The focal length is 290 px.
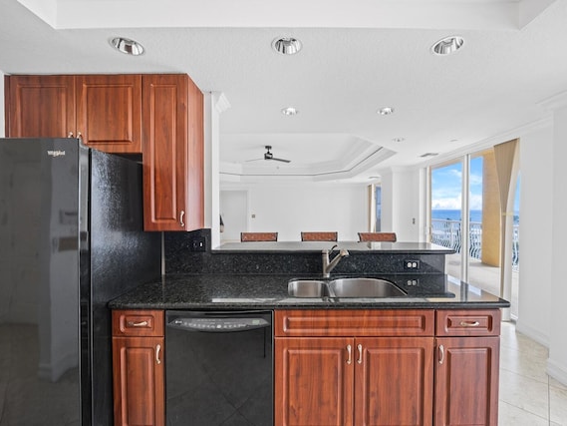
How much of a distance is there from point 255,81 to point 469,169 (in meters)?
3.63

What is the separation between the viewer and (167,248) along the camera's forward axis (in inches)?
87.9

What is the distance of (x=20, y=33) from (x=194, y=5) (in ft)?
3.02

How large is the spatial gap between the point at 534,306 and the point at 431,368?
234 cm

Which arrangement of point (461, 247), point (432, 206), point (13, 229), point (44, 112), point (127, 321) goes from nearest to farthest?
1. point (13, 229)
2. point (127, 321)
3. point (44, 112)
4. point (461, 247)
5. point (432, 206)

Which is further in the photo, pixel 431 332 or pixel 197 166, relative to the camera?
pixel 197 166

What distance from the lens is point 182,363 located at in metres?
1.57

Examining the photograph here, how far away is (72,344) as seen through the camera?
4.55 ft

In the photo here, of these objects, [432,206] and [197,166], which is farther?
[432,206]

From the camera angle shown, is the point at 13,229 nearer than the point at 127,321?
Yes

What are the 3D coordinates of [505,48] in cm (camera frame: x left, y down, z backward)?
(-121, -89, -150)

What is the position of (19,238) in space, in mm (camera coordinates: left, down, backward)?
(1185, 117, -1343)

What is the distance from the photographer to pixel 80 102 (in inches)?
75.5

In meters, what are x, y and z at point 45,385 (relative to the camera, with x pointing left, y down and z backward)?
(1.10, 0.80, -1.37)

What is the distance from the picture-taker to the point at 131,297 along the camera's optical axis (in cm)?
168

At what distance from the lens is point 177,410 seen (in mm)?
1580

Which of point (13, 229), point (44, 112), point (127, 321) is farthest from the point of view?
point (44, 112)

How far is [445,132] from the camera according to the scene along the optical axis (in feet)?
10.2

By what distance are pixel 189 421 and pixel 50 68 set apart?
89.0 inches

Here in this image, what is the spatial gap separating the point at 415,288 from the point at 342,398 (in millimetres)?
799

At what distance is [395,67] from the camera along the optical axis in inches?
68.1

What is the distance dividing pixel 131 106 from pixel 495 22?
83.4 inches

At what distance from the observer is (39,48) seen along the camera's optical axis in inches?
64.8
